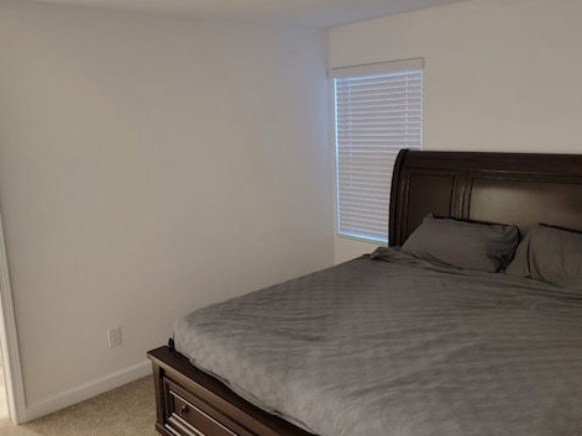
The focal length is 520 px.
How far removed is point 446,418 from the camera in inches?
67.8

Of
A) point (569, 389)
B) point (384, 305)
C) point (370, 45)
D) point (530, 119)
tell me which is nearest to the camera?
point (569, 389)

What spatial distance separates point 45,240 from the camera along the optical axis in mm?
2940

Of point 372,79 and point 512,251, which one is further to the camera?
point 372,79

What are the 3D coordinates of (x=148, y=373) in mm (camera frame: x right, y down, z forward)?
(-954, 1043, 3492)

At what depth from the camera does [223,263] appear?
12.5 feet

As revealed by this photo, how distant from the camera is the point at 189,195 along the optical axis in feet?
11.6

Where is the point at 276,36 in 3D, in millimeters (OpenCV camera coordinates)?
(-113, -1371, 3887)

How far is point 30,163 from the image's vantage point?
112 inches

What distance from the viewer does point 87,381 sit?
321cm

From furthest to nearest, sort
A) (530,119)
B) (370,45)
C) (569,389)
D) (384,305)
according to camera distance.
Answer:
(370,45)
(530,119)
(384,305)
(569,389)

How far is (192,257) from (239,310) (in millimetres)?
1026

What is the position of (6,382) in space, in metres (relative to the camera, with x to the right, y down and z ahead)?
(-1.61, 0.93, 2.93)

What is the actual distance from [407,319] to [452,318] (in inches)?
8.4

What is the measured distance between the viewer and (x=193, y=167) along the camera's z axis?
354 centimetres

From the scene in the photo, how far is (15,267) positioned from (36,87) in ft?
3.30

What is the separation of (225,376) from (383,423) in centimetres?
83

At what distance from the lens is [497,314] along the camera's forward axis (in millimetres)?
2531

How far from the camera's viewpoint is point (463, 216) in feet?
11.4

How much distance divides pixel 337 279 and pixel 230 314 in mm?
785

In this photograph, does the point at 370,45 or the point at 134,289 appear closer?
the point at 134,289

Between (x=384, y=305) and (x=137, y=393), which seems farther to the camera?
(x=137, y=393)

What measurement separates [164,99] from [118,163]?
53 centimetres
